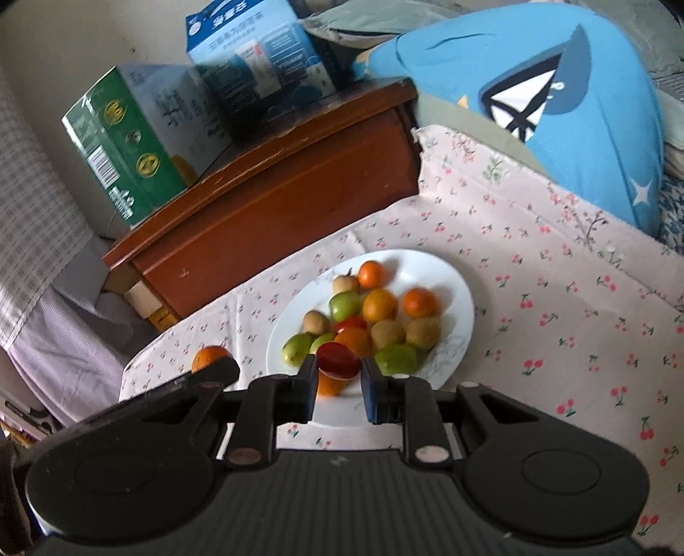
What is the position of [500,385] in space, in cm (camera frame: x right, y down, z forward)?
(11.9, 7.2, 20.3)

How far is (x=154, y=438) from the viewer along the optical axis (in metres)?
0.056

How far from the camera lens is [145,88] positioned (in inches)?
11.56

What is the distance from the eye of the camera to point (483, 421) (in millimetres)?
66

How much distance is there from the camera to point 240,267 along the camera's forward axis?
0.446m

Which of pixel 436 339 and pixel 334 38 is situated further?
pixel 334 38

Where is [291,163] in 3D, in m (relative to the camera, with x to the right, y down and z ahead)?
(-0.057, -0.156, 0.377)

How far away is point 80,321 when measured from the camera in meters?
0.472

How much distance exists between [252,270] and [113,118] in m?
0.293

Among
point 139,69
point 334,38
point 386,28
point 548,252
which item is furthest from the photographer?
point 334,38

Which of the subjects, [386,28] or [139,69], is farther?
[386,28]

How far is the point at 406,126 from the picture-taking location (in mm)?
384

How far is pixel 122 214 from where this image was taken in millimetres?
350

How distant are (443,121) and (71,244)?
28.21 inches

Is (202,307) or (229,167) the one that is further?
(202,307)

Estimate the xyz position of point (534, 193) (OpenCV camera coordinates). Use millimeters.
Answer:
(169, -80, 227)

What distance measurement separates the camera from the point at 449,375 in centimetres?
21.6

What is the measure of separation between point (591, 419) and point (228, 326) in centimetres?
40.9

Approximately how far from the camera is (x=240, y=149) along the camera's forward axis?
40.1 centimetres

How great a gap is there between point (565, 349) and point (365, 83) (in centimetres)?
45.8

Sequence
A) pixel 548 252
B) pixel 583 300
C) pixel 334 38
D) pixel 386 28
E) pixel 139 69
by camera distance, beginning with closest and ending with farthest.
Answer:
pixel 583 300, pixel 548 252, pixel 139 69, pixel 386 28, pixel 334 38

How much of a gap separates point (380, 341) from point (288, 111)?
0.480 meters

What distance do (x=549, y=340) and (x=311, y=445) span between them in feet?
0.684
